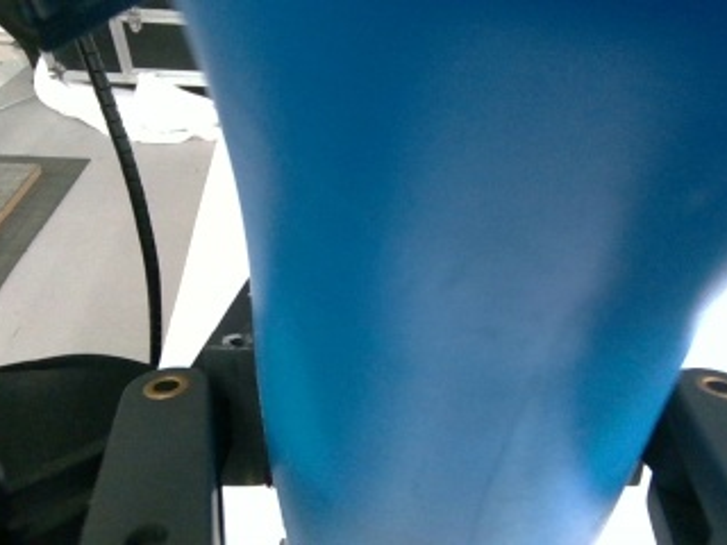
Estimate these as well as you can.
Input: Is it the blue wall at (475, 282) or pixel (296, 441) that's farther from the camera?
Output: pixel (296, 441)
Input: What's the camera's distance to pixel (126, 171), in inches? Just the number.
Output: 15.4
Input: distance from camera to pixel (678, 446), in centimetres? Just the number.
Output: 6.8
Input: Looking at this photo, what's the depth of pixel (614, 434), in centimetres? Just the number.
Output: 6.5
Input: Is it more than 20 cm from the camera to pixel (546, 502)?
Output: no
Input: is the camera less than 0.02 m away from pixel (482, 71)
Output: no
